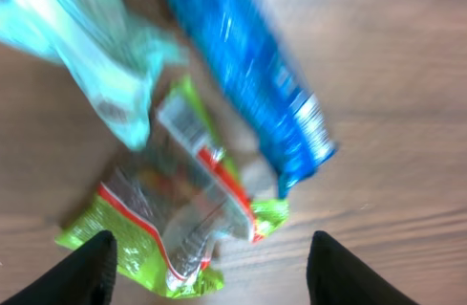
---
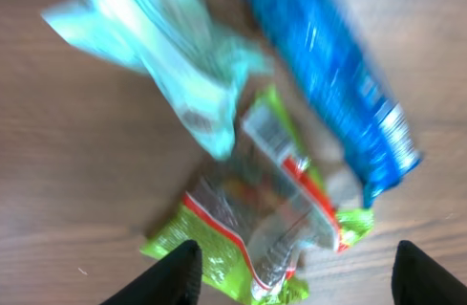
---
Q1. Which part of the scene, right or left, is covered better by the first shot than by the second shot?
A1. right

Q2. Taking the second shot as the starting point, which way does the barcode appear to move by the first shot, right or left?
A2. left

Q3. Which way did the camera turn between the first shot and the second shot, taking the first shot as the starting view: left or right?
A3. left

